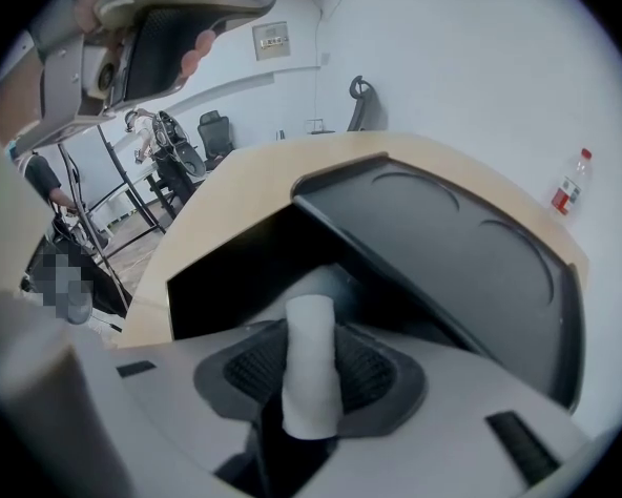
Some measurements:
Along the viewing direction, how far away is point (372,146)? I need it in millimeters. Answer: Approx. 464 mm
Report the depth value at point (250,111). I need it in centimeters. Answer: Approx. 186.4 cm
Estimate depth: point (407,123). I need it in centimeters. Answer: Approx. 71.6 cm
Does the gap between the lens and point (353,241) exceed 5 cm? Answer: Yes
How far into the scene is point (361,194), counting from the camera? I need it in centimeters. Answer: Approx. 12.8 cm
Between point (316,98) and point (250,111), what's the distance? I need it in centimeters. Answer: Approx. 102.7 cm
